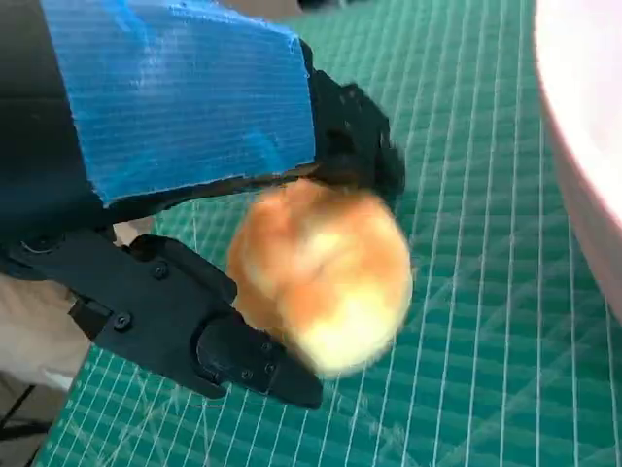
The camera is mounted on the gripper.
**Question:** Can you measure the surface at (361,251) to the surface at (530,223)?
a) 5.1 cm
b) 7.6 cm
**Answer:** b

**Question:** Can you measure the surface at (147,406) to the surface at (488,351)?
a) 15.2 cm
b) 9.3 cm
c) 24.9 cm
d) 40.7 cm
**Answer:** a

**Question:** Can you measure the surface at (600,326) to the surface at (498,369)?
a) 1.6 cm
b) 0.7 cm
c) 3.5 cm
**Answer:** c

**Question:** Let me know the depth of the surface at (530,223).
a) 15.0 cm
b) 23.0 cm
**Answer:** a

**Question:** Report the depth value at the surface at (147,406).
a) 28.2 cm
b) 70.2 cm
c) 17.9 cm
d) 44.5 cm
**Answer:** c

